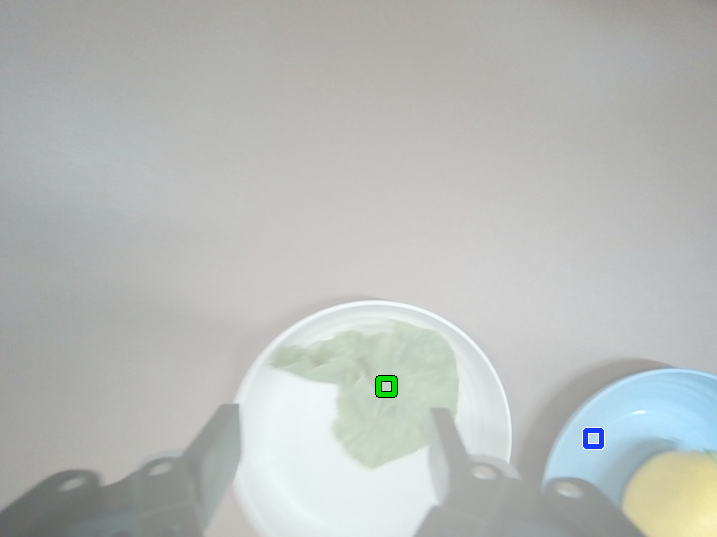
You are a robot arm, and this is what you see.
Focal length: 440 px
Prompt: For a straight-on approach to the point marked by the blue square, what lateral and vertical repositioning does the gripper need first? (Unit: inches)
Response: 7.1 inches right and 2.8 inches down, roughly.

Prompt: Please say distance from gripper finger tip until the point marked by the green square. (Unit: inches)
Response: Roughly 5.6 inches.

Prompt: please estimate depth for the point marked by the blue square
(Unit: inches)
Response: Roughly 12.4 inches.

